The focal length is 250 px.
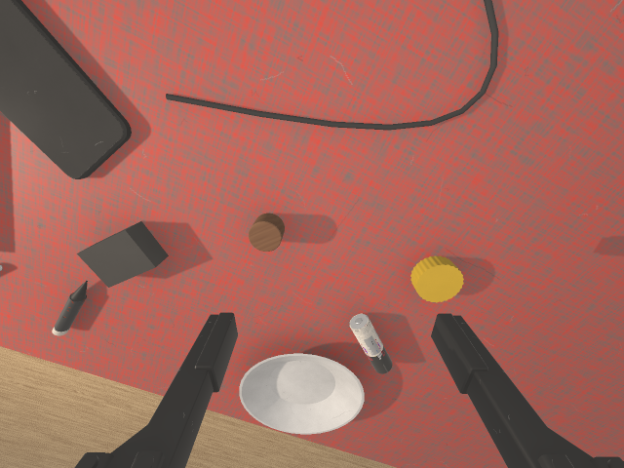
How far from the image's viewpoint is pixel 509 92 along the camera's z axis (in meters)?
0.17

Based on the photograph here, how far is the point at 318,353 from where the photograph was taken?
28.7 centimetres

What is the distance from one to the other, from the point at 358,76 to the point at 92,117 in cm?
19.6

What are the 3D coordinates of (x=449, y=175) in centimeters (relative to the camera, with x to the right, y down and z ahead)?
(11.1, -4.7, 20.0)

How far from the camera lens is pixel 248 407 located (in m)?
0.30

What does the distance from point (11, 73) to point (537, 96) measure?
369 millimetres

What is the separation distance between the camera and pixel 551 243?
0.727 feet

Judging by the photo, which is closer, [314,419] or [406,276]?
[406,276]

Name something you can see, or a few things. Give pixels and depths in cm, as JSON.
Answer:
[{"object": "cylinder", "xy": [266, 232], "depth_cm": 20.3}, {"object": "cap", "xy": [437, 279], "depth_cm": 22.3}, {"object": "phone", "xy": [54, 97], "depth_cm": 17.8}, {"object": "battery", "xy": [370, 343], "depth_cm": 25.0}, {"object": "marker", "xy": [70, 310], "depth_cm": 25.5}, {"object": "plate", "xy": [301, 393], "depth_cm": 31.2}]

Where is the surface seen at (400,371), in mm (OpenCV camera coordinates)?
(105, 164, 296)

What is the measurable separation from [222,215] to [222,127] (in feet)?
0.24

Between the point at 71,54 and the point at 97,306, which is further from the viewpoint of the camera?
the point at 97,306

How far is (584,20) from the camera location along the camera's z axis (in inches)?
6.22

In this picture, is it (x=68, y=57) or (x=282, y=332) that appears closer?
(x=68, y=57)

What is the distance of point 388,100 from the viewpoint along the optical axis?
18.0 centimetres

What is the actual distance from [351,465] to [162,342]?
212.0cm

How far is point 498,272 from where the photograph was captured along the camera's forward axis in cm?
23.5

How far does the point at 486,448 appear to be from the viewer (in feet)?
1.16
